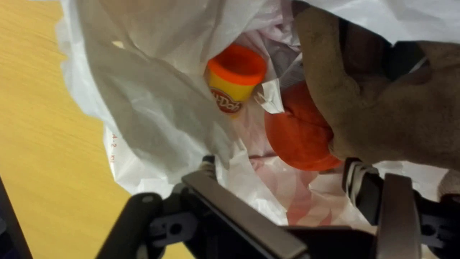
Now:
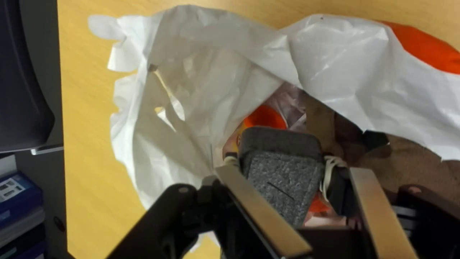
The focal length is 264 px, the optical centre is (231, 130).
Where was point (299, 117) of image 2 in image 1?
[292, 59]
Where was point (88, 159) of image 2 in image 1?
[26, 160]
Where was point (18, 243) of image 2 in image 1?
out of view
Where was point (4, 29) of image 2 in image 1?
out of view
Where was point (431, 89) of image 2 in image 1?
out of view
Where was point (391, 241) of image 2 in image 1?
on the gripper
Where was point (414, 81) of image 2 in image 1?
out of view
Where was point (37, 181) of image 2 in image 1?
out of view
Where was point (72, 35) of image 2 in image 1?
out of view
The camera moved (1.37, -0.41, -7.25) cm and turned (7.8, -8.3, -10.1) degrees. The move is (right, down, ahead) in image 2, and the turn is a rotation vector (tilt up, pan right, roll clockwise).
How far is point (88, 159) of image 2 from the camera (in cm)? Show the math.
Match in image 1: (26, 160)
Lens distortion: small
Without the rotation = (26, 160) rotated by (-7.8, 8.3, 10.1) degrees = (74, 162)
Shift in x = 74 - 88 = -14 px
Pixels from centre = 74 - 231 = -157 px
Depth = (focal length * move right - pixels from centre * move ahead) / shift = (264 * 1.37 - (-157) * (-7.25)) / (-14) = (361.68 - 1138.25) / (-14) = -776.57 / (-14) = 55.5 cm
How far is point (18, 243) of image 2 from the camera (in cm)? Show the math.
Match in image 1: out of view, so can't triangulate
Depth ~ 344.1 cm
